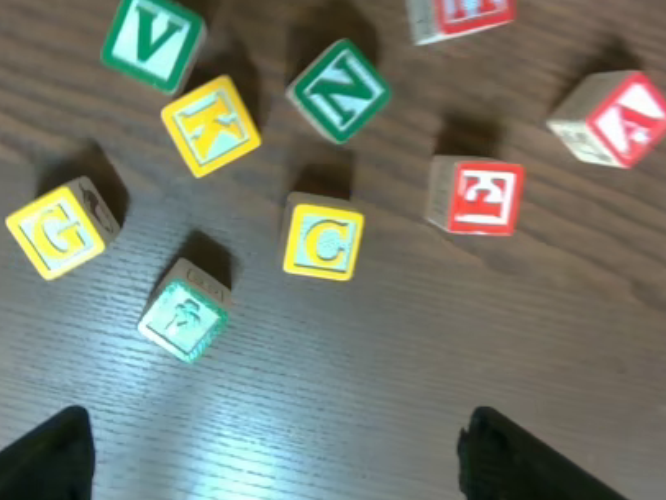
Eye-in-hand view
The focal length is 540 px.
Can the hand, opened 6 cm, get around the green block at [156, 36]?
yes

